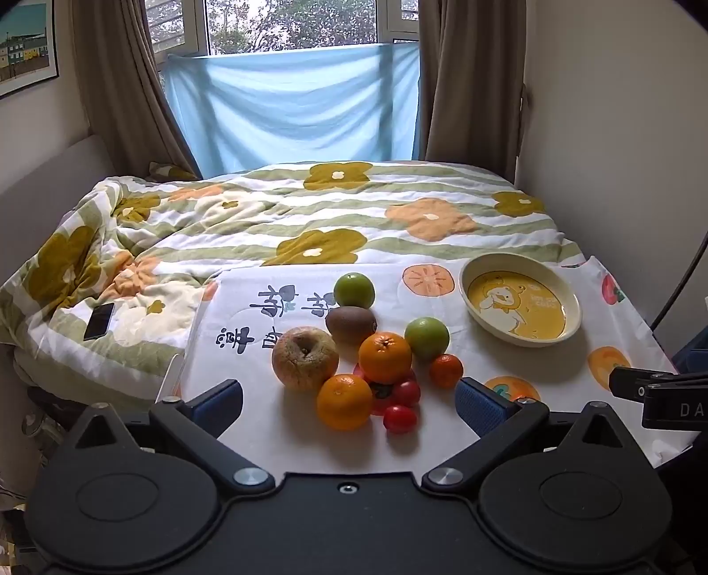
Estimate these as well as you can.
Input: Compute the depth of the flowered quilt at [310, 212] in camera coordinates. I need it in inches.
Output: 42.6 inches
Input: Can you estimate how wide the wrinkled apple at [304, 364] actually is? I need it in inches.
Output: 2.9 inches
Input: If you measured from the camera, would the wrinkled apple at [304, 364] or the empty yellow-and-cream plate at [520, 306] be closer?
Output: the wrinkled apple
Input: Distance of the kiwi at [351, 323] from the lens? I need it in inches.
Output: 16.0 inches
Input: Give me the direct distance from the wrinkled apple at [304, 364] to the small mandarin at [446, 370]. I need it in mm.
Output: 156 millimeters
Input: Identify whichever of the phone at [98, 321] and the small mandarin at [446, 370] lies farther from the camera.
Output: the phone
